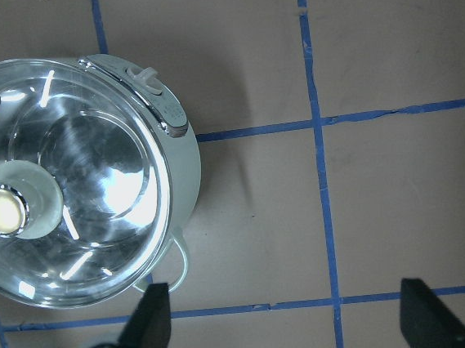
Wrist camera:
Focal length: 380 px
Q1. How far forward must the end effector still travel before its fingertips draw level with the lid located at (82, 193) (cm)?
A1. 28.9 cm

Q2. how far left-right is the lid located at (82, 193) relative to the hand
Use cm.
A2. 21.8 cm to the left

